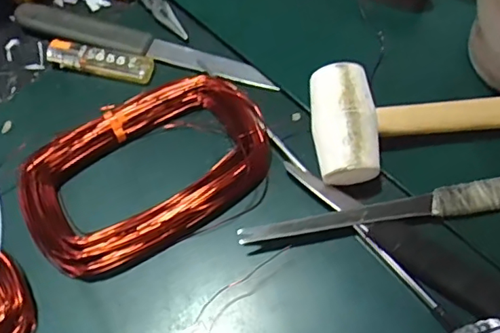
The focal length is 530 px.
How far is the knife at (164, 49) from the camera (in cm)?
44.1
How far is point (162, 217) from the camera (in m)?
0.376
